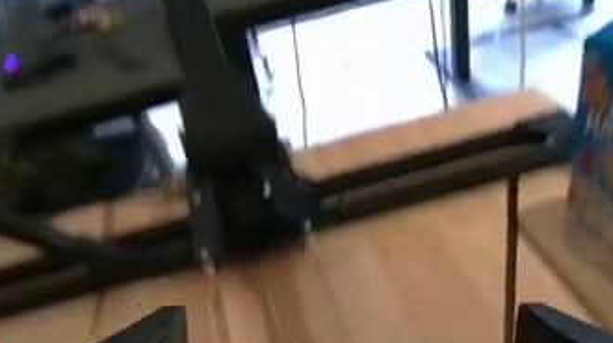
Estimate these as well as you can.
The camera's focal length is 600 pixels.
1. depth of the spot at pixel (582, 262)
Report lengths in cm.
32.5 centimetres.
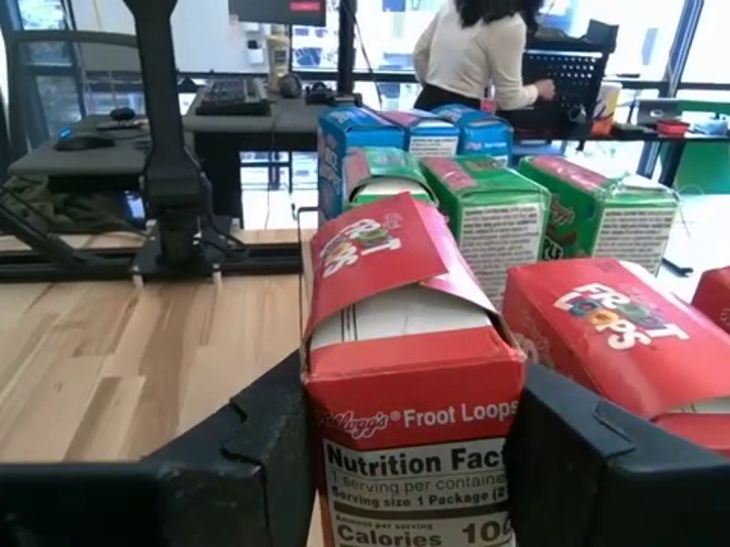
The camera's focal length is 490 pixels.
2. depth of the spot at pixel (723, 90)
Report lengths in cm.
397.6 centimetres.
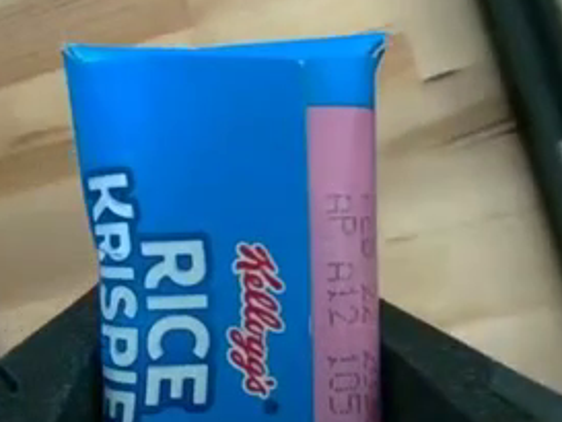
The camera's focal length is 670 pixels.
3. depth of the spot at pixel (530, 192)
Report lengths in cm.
25.7 centimetres.
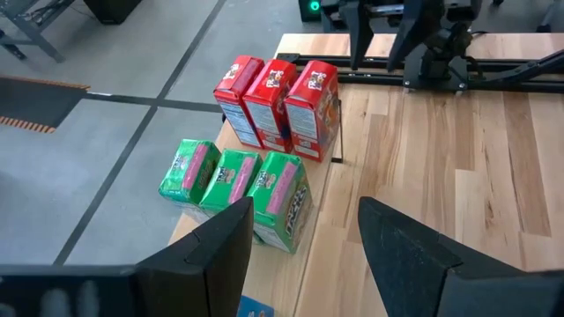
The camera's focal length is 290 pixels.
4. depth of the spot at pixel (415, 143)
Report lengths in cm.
57.2 centimetres.
